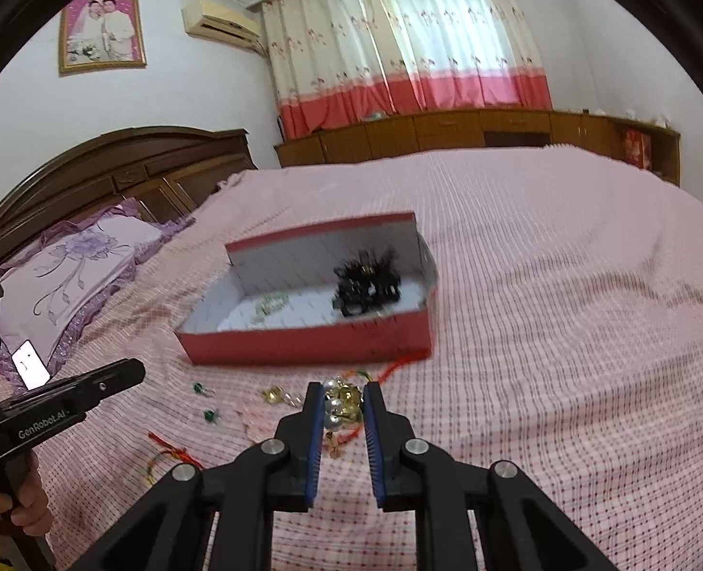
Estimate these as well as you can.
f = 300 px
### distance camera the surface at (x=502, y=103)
Approximately 1.980 m

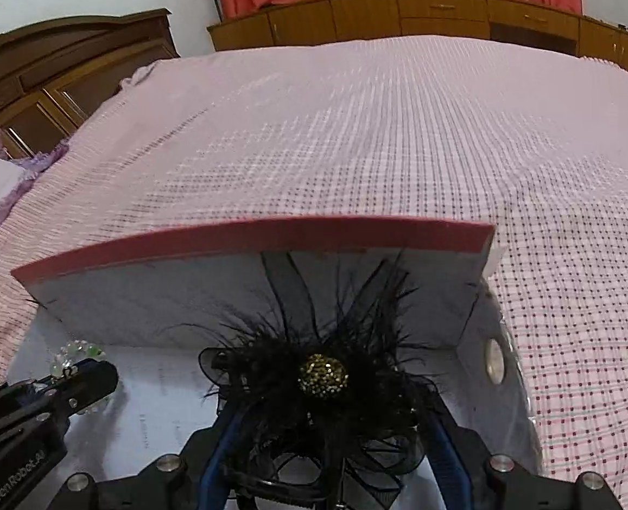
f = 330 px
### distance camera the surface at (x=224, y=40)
Approximately 1.776 m

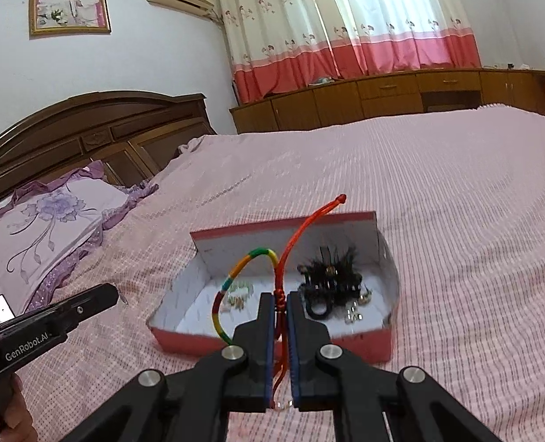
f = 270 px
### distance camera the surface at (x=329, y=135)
Approximately 1.082 m

